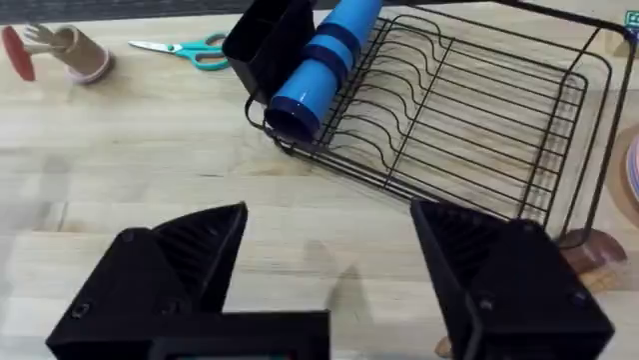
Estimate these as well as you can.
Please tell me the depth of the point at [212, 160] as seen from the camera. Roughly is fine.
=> 544 mm.
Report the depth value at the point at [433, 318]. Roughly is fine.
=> 425 mm.
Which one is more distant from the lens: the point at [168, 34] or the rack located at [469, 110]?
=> The point at [168, 34].
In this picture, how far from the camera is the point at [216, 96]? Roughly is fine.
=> 590 mm.
